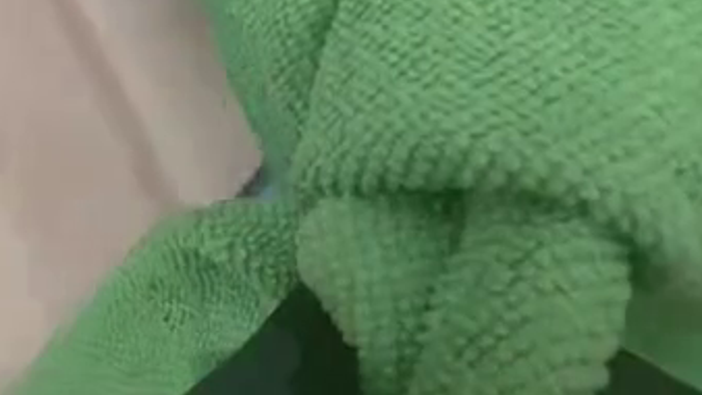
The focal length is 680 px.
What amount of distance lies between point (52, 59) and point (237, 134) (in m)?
0.06

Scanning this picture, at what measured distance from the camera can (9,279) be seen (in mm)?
171

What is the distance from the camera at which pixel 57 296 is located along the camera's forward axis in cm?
17.0

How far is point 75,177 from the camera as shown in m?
0.17

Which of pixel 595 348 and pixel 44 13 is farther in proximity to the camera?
pixel 44 13

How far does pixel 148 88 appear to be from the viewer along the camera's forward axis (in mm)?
176

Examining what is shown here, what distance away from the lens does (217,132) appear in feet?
0.57

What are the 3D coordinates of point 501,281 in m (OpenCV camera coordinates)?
(0.016, 0.009, 0.073)

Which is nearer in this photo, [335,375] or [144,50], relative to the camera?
[335,375]

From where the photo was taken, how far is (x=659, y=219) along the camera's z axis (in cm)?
7.6

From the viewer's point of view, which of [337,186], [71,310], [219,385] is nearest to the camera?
[219,385]

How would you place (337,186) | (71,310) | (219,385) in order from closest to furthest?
(219,385) < (337,186) < (71,310)

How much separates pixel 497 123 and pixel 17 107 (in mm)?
149

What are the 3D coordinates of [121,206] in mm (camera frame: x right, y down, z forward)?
(-60, 2, 172)

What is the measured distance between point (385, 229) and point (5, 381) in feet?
0.44

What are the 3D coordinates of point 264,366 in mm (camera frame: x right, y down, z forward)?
(-8, 16, 65)

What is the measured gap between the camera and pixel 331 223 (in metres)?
0.08

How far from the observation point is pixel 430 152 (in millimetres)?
76

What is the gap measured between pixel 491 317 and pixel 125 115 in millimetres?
132

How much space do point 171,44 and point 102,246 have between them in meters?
0.06

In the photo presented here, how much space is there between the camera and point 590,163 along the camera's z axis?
0.07 metres

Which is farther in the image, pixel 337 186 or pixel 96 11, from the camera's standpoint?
pixel 96 11
